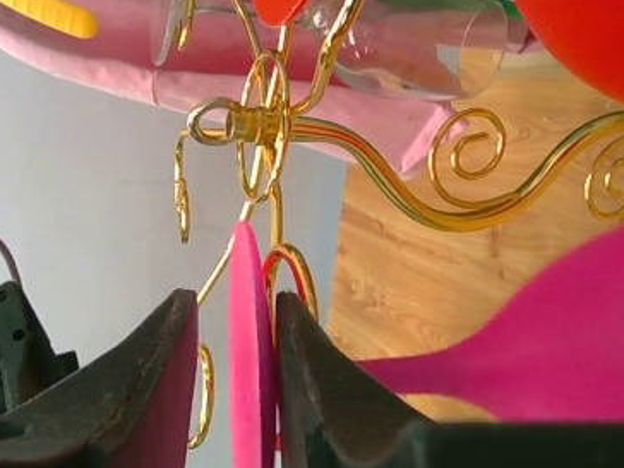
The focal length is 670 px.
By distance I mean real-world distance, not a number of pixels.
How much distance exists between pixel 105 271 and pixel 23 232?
0.387ft

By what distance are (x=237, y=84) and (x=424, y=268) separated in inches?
16.35

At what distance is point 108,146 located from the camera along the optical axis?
2.769 ft

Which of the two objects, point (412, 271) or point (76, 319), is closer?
point (412, 271)

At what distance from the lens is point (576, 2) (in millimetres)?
175

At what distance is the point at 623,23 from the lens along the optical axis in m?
0.17

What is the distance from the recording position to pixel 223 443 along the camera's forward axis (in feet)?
3.27

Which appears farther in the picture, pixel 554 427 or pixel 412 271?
pixel 412 271

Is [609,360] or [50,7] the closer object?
[609,360]

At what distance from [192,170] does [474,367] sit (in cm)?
76.0

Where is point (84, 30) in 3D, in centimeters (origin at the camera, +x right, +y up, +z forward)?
(-9.4, 8.4, 26.7)

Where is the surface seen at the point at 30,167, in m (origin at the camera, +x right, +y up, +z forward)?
(-0.354, 0.084, 0.812)

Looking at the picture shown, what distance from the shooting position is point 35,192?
0.82 meters

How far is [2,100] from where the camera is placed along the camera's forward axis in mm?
781

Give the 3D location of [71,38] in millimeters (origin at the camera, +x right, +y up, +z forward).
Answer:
(-125, 101, 334)

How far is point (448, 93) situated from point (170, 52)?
6.36 inches

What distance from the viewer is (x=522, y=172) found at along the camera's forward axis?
58.9 centimetres

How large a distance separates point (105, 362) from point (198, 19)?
0.842ft

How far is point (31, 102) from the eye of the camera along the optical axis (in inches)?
31.30

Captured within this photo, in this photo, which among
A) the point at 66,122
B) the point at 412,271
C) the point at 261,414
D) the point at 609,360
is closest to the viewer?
the point at 261,414

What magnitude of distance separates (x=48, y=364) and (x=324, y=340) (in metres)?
0.35

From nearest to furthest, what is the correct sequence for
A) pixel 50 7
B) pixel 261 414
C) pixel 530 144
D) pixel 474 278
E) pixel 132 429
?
pixel 132 429 → pixel 261 414 → pixel 50 7 → pixel 530 144 → pixel 474 278

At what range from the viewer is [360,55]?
35.7 cm
